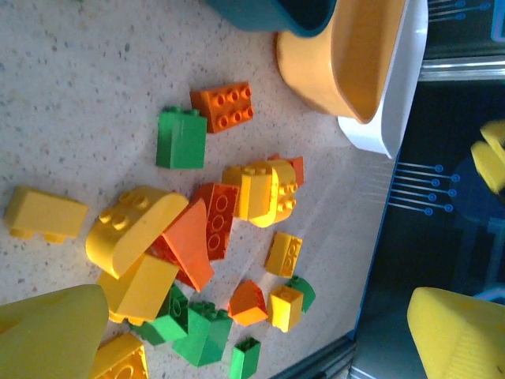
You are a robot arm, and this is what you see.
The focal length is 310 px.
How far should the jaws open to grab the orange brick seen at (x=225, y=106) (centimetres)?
3.0 cm
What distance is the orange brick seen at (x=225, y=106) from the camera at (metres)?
0.233 m
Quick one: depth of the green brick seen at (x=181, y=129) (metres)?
0.210 m
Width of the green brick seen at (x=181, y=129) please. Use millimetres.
34 mm
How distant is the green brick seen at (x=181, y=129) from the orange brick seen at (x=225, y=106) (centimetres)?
4.2 cm
